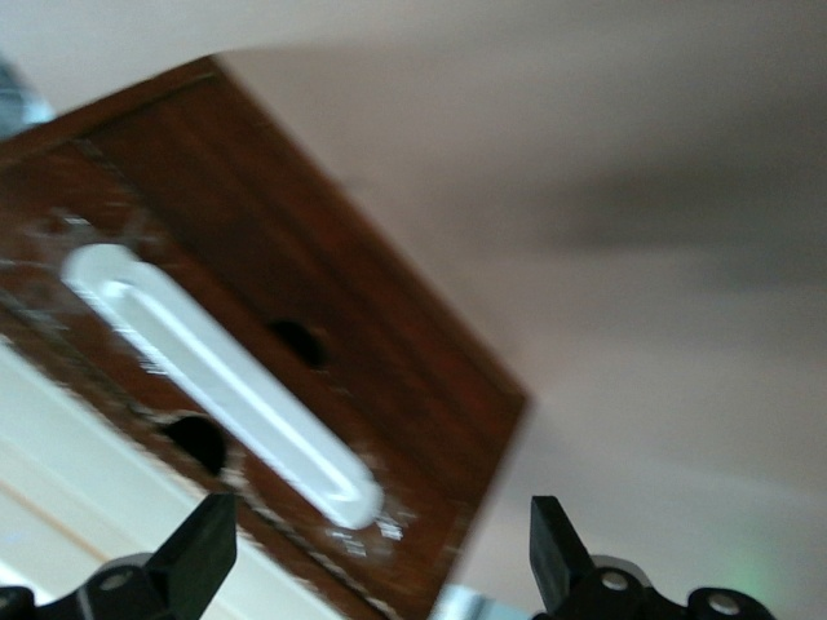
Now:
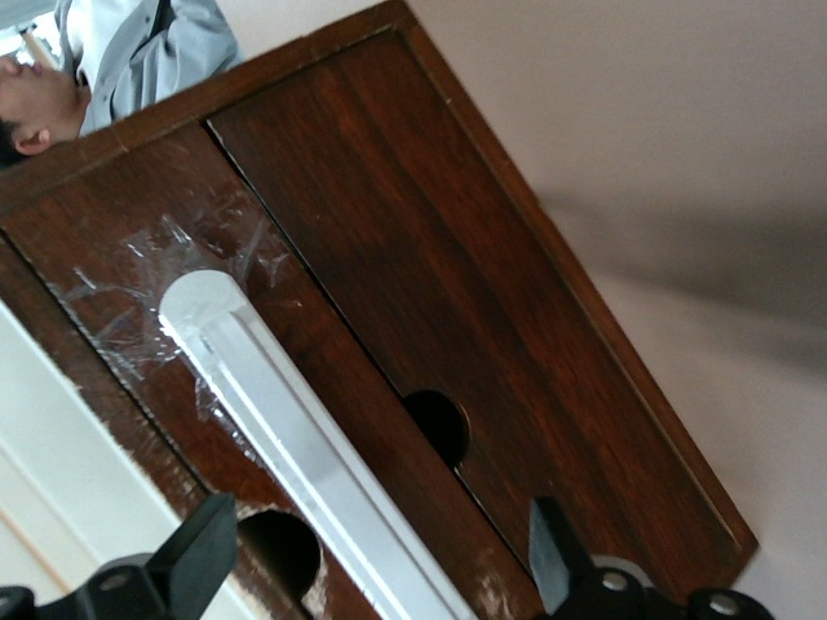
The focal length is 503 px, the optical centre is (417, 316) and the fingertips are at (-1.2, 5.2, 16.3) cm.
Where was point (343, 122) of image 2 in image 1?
[187, 139]
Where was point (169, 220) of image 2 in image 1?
[62, 211]
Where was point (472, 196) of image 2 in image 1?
[292, 186]
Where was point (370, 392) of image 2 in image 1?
[246, 323]
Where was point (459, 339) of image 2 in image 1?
[303, 282]
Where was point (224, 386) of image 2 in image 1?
[135, 325]
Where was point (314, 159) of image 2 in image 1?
[171, 165]
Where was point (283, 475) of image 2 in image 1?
[195, 385]
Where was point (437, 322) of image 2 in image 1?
[285, 271]
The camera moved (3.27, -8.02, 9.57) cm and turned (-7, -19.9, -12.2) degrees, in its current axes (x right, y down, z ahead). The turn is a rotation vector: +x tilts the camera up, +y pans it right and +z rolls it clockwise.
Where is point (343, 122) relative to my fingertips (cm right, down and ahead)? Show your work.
In image 1: (187, 139)
Lens distortion: small
With the camera's turn undone = (187, 139) rotated by (7, 19.9, 12.2) degrees = (415, 58)
Disparity in x = 415 − 343 = 72 px
Pixels from centre = 415 − 417 = -2 px
Depth = (focal length × move right − pixels from centre × move ahead) / disparity = (503 × 3.27 − (-2) × 9.57) / 72 = (1644.81 − (-19.14)) / 72 = 1663.95 / 72 = 23.1 cm
Right of the camera = (x − centre x) × depth / focal length = (343 − 417) × 23.1 / 503 = -3.4 cm
Down from the camera = (y − centre y) × depth / focal length = (122 − 316) × 23.1 / 503 = -8.9 cm
Offset = (right, down, depth) − fingertips = (-3.4, -8.9, 23.1) − (-1.2, 5.2, 16.3) = (-2.2, -14.1, 6.8) cm
Is that point where the fingertips would close? no
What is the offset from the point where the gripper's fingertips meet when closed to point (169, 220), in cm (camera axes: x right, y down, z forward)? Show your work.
In image 1: (62, 211)
Lens distortion: small
With the camera's turn undone = (62, 211) rotated by (7, 19.9, 12.2) degrees = (301, 118)
Disparity in x = 301 − 169 = 132 px
Pixels from centre = 301 − 417 = -116 px
Depth = (focal length × move right − pixels from centre × move ahead) / disparity = (503 × 3.27 − (-116) × 9.57) / 132 = (1644.81 − (-1110.12)) / 132 = 2754.93 / 132 = 20.9 cm
Right of the camera = (x − centre x) × depth / focal length = (169 − 417) × 20.9 / 503 = -10.3 cm
Down from the camera = (y − centre y) × depth / focal length = (220 − 316) × 20.9 / 503 = -4.0 cm
Offset = (right, down, depth) − fingertips = (-10.3, -4.0, 20.9) − (-1.2, 5.2, 16.3) = (-9.1, -9.2, 4.6) cm
Is that point where the fingertips would close? no
